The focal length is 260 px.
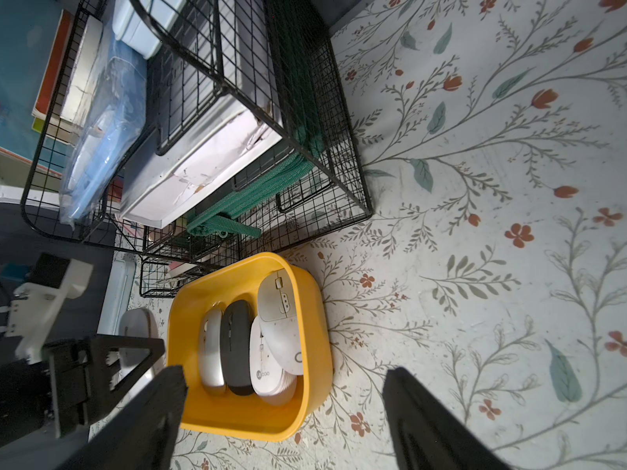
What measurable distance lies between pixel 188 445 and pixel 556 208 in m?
0.532

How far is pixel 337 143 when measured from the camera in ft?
1.104

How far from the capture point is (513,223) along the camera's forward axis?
22.9 cm

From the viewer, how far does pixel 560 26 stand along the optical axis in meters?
0.235

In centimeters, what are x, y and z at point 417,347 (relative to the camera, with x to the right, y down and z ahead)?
(9.2, 9.4, 25.1)

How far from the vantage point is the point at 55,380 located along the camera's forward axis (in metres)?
0.194

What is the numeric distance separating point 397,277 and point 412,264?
19mm

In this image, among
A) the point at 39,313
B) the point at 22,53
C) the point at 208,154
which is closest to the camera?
the point at 208,154

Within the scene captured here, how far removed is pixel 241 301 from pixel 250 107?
285 mm

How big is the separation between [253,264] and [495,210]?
0.793 ft

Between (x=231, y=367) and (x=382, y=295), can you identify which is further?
(x=231, y=367)

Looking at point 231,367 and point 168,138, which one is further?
point 231,367

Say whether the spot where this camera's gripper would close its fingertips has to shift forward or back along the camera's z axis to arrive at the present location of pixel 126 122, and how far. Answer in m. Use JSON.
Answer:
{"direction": "forward", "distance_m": 0.064}

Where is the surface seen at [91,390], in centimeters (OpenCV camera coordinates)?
(-19.1, 12.5, 21.0)

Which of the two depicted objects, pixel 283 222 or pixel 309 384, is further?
pixel 283 222

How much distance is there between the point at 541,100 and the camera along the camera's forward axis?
0.765 feet

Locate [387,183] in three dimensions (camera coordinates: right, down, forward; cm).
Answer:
(7.9, -5.3, 29.6)

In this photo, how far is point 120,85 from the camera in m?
0.170

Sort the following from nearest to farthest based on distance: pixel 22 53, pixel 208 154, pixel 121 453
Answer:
pixel 121 453, pixel 208 154, pixel 22 53

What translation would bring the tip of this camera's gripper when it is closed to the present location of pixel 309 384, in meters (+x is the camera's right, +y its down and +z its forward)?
(0.005, 0.073, 0.139)

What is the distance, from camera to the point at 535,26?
0.245m

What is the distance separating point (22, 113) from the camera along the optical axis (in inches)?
9.03

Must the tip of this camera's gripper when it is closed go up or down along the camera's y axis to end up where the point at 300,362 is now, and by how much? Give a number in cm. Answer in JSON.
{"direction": "down", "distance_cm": 7.3}

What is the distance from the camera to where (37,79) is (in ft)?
0.808

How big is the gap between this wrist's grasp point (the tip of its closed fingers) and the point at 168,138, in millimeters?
142

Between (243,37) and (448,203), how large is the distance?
0.215 m
